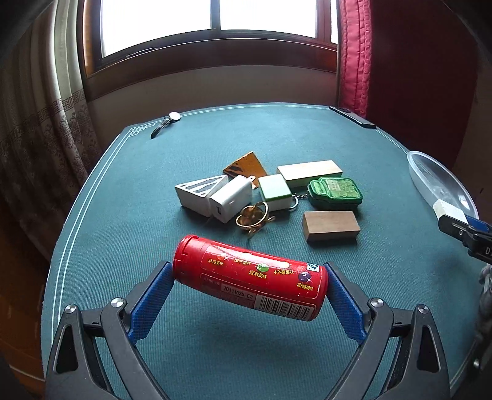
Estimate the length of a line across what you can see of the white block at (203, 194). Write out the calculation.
True span ≈ 4.0 cm
Opposite edges: (200, 179), (208, 216)
Span in the image = √((208 - 200)² + (216 - 179)²) = 38 px
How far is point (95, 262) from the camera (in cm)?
15.4
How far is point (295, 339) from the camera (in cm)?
11.5
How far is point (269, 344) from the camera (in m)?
0.113
